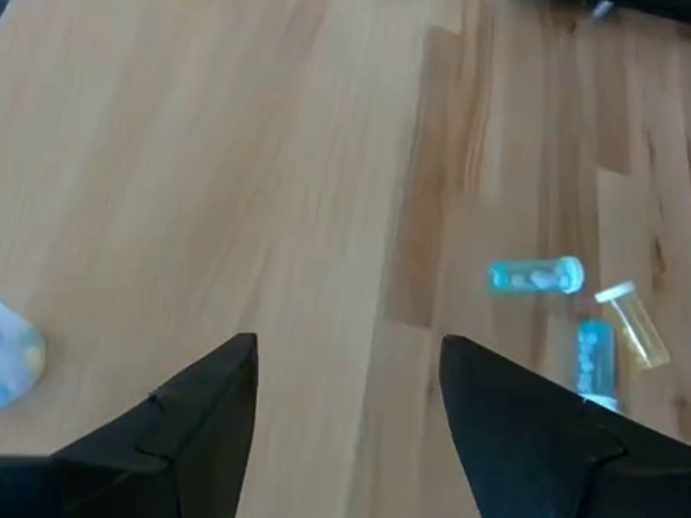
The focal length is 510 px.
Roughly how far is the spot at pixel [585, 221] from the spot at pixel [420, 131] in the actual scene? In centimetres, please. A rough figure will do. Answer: 15 cm
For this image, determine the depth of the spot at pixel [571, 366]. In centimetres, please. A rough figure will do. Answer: 38 cm
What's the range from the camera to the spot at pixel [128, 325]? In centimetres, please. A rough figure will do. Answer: 19 cm
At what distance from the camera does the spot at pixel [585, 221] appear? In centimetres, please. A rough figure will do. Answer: 43 cm
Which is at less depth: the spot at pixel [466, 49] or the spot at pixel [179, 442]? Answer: The spot at pixel [179, 442]
